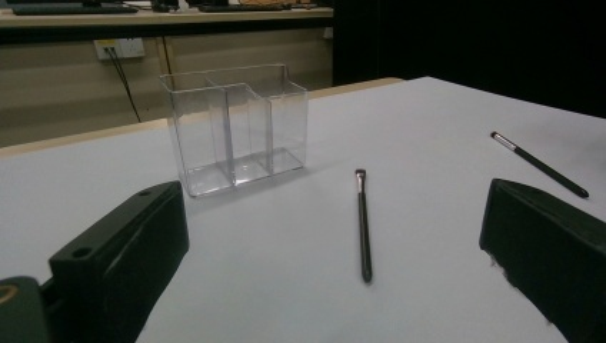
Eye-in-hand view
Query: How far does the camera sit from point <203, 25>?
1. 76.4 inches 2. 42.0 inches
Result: 2
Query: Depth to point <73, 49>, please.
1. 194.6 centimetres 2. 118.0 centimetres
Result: 2
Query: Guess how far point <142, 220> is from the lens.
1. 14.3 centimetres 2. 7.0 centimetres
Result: 2
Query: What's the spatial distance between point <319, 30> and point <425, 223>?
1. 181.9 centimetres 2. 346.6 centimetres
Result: 1
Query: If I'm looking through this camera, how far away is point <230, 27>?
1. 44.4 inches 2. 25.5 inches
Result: 1
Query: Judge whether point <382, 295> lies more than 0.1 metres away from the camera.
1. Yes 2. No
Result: 1
